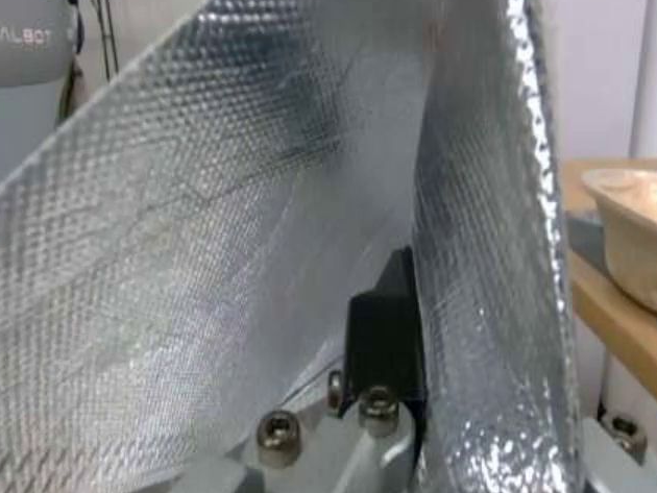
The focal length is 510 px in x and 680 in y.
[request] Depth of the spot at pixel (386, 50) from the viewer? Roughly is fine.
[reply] The camera is 0.13 meters from the spot at pixel (386, 50).
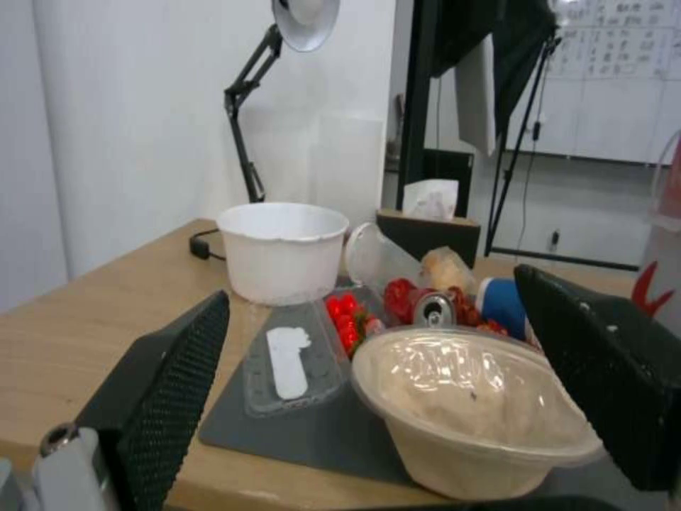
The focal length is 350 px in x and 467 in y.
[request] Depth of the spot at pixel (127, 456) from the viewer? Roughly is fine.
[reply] The camera is 0.07 meters from the spot at pixel (127, 456).
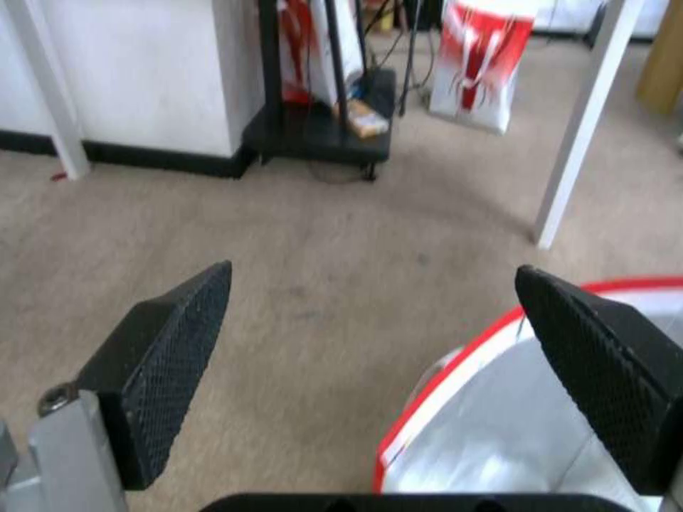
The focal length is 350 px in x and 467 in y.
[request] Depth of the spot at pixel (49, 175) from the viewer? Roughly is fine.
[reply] The camera is 0.92 meters from the spot at pixel (49, 175).
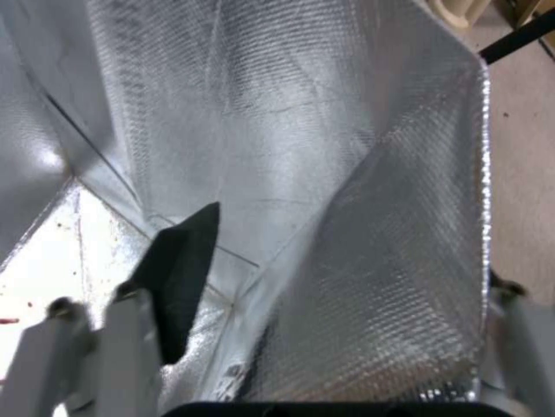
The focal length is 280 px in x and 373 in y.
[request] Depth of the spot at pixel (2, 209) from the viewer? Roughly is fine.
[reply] The camera is 0.23 meters from the spot at pixel (2, 209).
